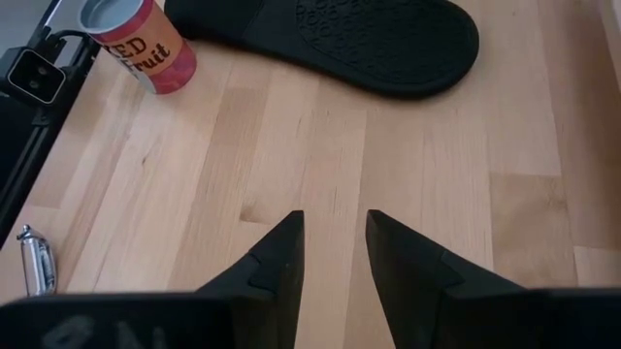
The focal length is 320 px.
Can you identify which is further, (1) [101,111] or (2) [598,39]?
(1) [101,111]

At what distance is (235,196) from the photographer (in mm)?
264

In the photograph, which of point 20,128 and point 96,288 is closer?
point 96,288

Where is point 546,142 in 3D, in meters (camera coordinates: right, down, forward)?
(0.175, -0.025, 0.230)

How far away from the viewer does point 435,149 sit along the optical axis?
0.803ft

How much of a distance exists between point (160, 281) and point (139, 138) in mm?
145

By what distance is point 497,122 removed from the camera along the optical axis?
243mm

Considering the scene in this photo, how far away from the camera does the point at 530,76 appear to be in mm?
253

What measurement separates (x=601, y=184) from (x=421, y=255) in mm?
221

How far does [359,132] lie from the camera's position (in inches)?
10.40

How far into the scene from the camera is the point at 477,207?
0.222m

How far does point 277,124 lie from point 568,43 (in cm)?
25.0

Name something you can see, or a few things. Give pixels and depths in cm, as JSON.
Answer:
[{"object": "red-labelled fruit can", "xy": [136, 41], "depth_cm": 26.8}]

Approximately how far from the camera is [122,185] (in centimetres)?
29.1

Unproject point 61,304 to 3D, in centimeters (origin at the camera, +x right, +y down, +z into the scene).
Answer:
(-2.7, 1.4, 3.4)

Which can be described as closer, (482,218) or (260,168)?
(482,218)

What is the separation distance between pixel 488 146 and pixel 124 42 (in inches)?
12.09

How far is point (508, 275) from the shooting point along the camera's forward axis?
0.663 feet
